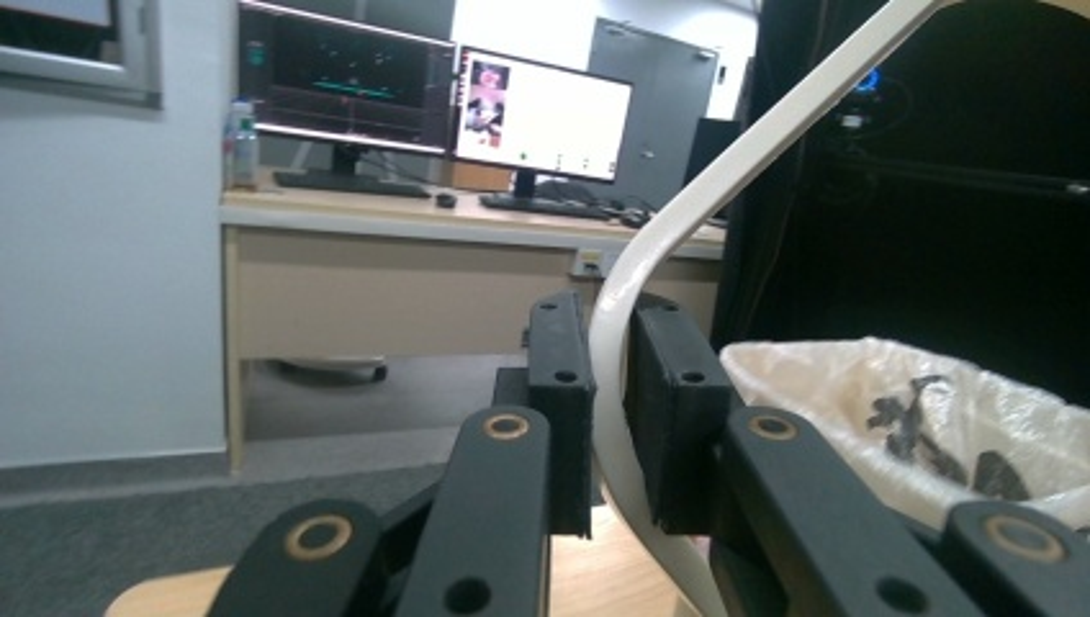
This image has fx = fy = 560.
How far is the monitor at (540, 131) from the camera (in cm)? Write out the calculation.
Physical size ~ 57.5 cm
Edges: (458, 115), (620, 147)
Size in the image = sqrt((620 - 458)**2 + (147 - 115)**2) = 165 px
Depth = focal length * physical size / size in the image = 560 * 57.5 / 165 = 195.2 cm
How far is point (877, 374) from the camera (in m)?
0.31
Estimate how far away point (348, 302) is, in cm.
145.5
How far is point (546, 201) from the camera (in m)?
1.94
